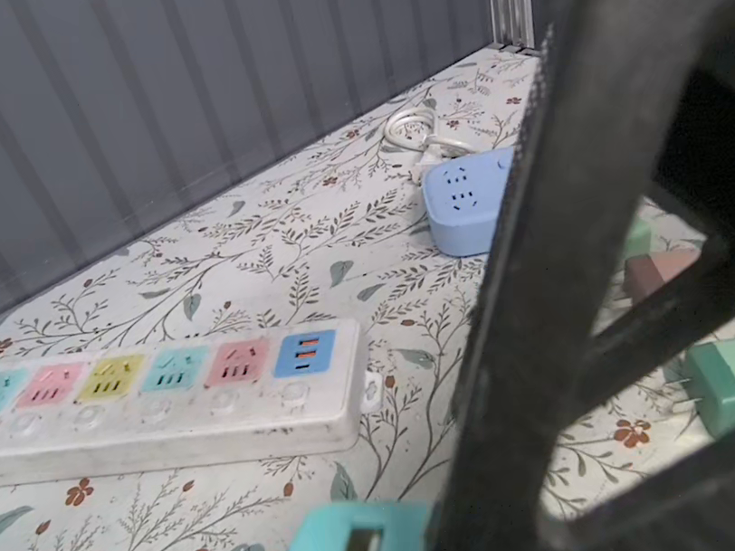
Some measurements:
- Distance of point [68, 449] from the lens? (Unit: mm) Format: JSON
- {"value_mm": 363}
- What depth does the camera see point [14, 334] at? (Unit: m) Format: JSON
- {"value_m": 0.520}
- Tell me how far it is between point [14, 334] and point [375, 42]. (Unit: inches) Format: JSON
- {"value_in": 18.4}
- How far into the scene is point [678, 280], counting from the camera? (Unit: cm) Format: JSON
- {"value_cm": 11.5}
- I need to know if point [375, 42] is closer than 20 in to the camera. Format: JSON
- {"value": false}
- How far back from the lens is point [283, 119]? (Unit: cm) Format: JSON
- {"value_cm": 69.2}
